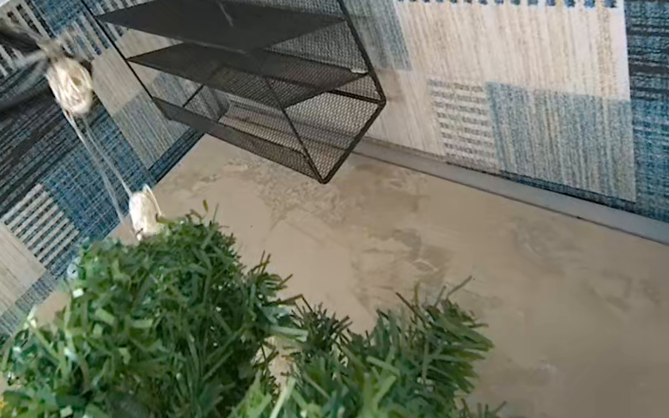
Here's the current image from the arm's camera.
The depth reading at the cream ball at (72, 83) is 33.4 cm.
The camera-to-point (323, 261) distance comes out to 66.2 cm.
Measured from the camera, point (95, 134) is 84.4 cm away.
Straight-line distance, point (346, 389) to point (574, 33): 41.9 cm.
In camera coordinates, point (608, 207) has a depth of 62.6 cm.
